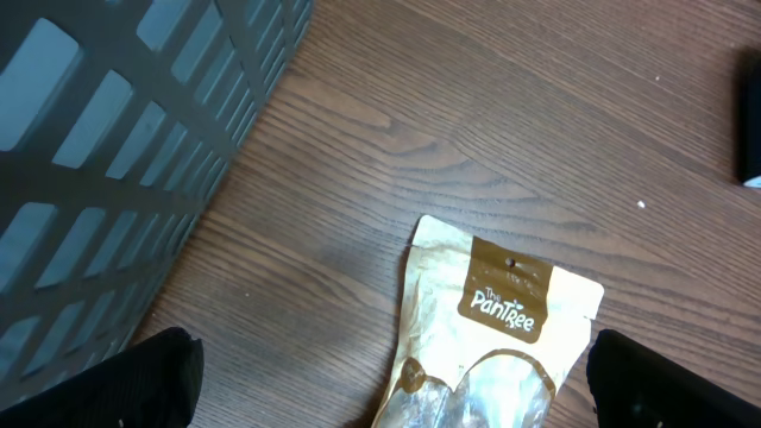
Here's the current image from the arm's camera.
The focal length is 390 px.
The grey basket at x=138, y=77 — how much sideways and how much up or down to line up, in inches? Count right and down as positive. [-2.8, -2.3]
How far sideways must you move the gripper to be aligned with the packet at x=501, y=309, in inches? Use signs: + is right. 3.4
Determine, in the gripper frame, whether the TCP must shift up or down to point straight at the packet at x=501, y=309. down
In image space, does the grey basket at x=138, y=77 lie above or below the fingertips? above
